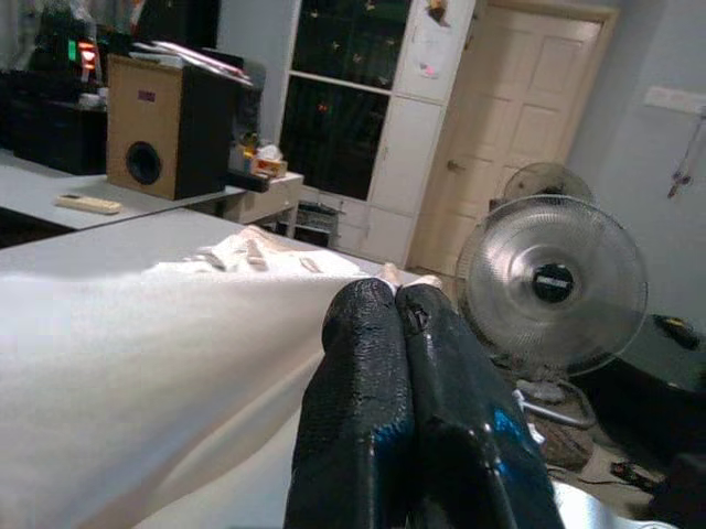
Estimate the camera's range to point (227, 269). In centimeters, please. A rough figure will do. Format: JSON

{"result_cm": 79}

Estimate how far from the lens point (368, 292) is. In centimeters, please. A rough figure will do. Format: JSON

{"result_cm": 9}

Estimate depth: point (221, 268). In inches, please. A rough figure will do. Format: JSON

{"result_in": 32}

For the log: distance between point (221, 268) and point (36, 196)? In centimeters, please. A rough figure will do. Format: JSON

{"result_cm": 49}

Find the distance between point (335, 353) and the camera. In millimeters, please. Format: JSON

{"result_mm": 69}

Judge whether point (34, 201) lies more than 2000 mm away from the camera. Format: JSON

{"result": false}

